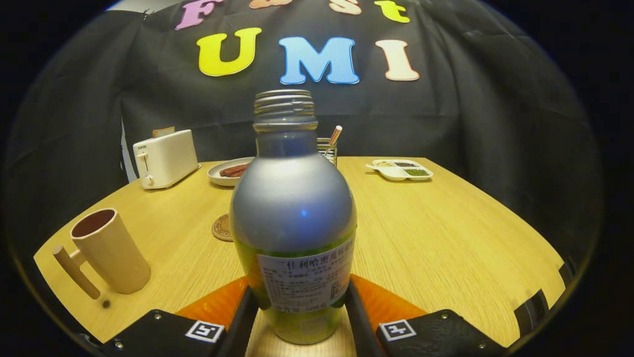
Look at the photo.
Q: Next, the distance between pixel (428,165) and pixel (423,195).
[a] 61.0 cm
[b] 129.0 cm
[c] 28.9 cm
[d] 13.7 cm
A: [c]
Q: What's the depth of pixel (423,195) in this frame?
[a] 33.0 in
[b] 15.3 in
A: [b]
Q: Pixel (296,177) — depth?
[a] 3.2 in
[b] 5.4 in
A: [a]
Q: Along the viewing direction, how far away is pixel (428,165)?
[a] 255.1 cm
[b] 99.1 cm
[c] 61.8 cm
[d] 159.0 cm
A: [c]
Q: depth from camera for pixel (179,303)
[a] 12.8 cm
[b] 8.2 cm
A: [a]
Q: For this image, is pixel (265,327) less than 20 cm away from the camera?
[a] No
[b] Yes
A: [b]
